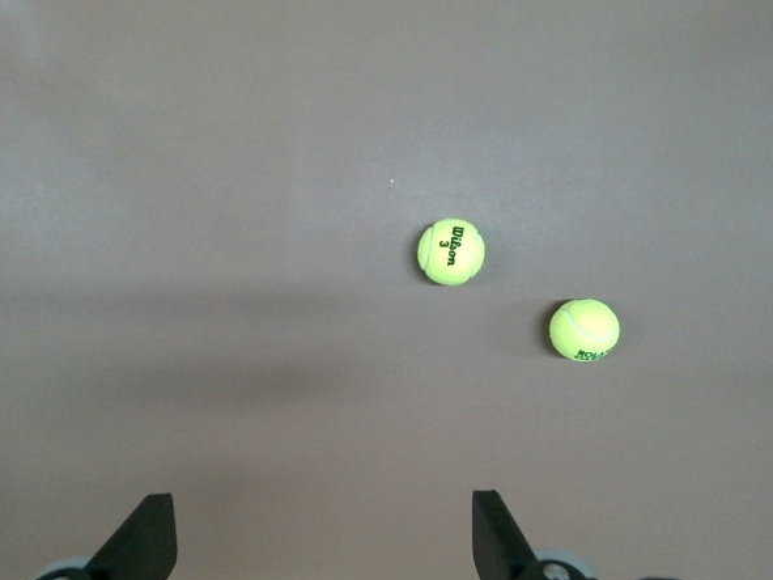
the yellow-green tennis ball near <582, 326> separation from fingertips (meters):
0.43
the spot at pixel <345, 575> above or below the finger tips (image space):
below
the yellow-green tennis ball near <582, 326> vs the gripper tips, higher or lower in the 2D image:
higher
